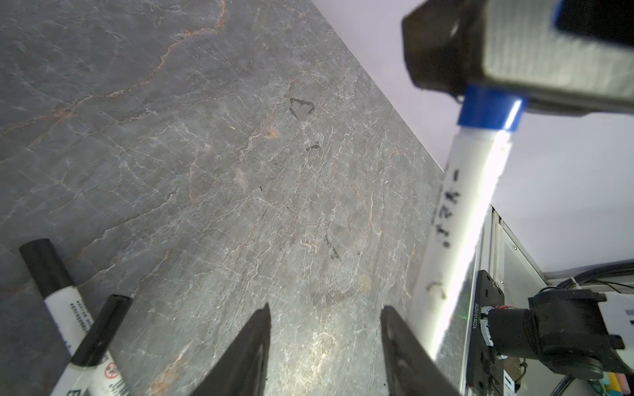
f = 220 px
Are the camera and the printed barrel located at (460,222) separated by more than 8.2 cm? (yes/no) No
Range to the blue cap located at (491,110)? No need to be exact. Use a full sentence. From where the picture was taken, the blue cap located at (491,110) is about 5 cm away.
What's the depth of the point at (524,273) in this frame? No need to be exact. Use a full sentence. The depth of the point at (524,273) is 53 cm.
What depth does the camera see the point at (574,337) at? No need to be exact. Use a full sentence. The camera is separated from the point at (574,337) by 26 cm.
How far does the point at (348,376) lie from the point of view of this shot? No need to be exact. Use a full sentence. The range from the camera to the point at (348,376) is 23 cm.
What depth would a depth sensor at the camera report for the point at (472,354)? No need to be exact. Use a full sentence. The scene depth at the point at (472,354) is 33 cm.
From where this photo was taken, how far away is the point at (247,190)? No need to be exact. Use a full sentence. From where the picture was taken, the point at (247,190) is about 24 cm away.
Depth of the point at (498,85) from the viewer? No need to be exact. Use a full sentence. The estimated depth of the point at (498,85) from the camera is 5 cm.
